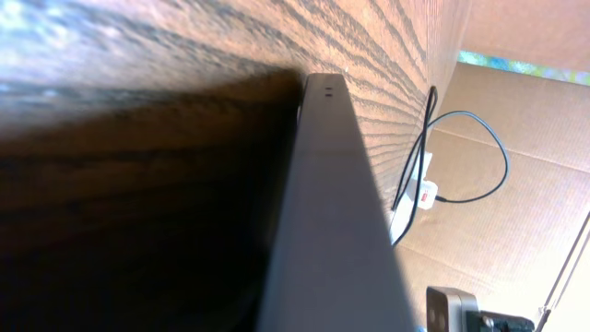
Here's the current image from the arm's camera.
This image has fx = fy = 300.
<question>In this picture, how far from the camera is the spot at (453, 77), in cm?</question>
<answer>Around 94.3 cm.</answer>
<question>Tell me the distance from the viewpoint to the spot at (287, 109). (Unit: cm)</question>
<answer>Around 7.0 cm.</answer>
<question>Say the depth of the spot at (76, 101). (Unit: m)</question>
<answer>Around 0.030 m.</answer>
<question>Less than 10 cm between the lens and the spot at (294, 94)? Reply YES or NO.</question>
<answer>YES.</answer>
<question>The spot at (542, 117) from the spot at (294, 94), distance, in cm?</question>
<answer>Around 104.9 cm.</answer>
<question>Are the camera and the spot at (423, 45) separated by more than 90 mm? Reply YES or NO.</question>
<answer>YES.</answer>
